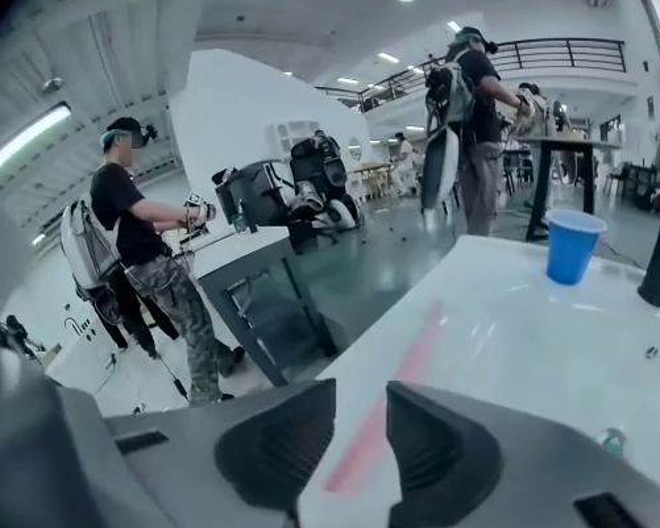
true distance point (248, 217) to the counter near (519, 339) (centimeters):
120.2
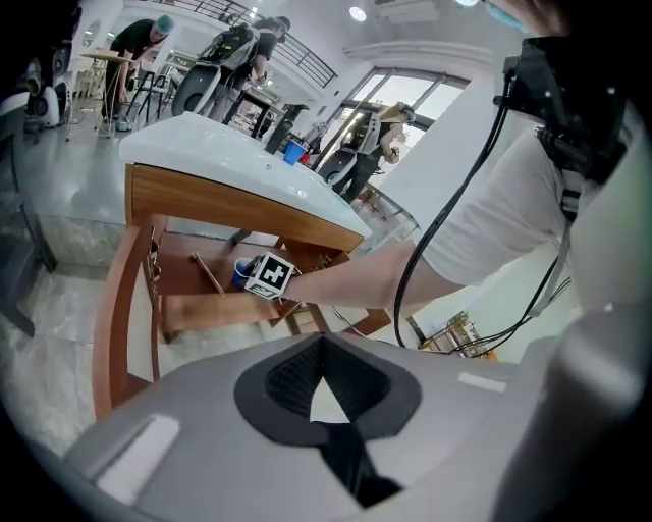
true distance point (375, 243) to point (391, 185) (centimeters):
117.5
